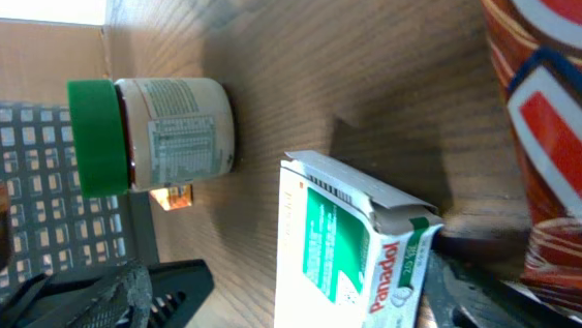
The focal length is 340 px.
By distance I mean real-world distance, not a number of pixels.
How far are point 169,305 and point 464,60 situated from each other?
0.167 metres

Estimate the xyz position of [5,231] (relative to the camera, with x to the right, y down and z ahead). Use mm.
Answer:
(-140, 33, 163)

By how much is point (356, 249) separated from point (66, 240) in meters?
0.497

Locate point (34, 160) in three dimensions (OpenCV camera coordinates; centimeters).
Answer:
(-34.9, -0.4, 45.1)

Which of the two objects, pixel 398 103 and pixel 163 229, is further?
pixel 163 229

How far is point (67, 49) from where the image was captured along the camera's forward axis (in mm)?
758

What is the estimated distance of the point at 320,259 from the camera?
104mm

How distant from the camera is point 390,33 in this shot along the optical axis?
88 mm

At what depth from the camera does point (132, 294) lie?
0.319 ft

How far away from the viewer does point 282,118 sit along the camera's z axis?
139 millimetres

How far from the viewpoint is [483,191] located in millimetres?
74

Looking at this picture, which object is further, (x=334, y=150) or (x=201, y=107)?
(x=201, y=107)

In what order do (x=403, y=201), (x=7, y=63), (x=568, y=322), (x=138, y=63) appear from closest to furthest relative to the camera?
(x=568, y=322), (x=403, y=201), (x=138, y=63), (x=7, y=63)

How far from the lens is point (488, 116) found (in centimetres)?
7.1

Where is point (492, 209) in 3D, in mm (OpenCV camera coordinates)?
(44, 10, 73)

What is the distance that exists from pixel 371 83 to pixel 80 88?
146 mm

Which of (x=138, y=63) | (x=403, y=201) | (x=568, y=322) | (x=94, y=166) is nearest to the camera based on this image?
(x=568, y=322)

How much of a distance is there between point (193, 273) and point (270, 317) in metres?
0.047

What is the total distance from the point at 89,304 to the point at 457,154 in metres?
0.094

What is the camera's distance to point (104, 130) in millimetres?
161

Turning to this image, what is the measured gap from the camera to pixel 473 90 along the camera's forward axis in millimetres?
72

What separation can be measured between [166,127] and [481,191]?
14.5cm

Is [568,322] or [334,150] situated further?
[334,150]
